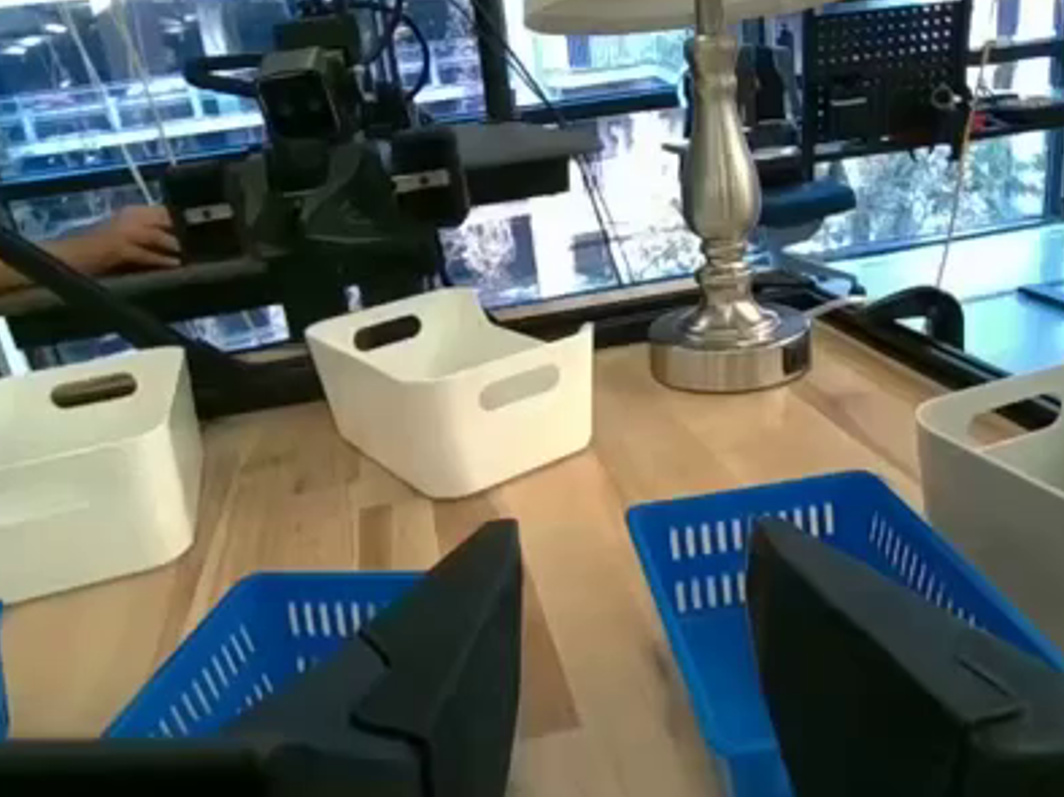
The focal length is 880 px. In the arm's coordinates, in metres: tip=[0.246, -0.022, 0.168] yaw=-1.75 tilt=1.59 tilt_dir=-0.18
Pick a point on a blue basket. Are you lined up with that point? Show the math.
Blue basket: at (846, 509)
Going straight down, the gripper lands: below the picture
Error right in the picture ≈ 0.105 m
Error up in the picture ≈ 0.255 m
Picture right, in the arm's axes = (cos(yaw), sin(yaw)) = (cos(-1.75), sin(-1.75)) = (-0.178, -0.984)
Picture up, in the arm's axes = (-sin(yaw), cos(yaw)) = (0.984, -0.178)
Move = error right × picture right + error up × picture up = 0.105 × (-0.178, -0.984) + 0.255 × (0.984, -0.178) = (0.232, -0.149) m
Target = tip + move = (0.246, -0.022) + (0.232, -0.149) = (0.478, -0.171) m
Length of the move = √(0.232² + (-0.149)²) = 0.276 m
Lined up (within 0.02 m)? 0.276 ≥ 0.02, so no
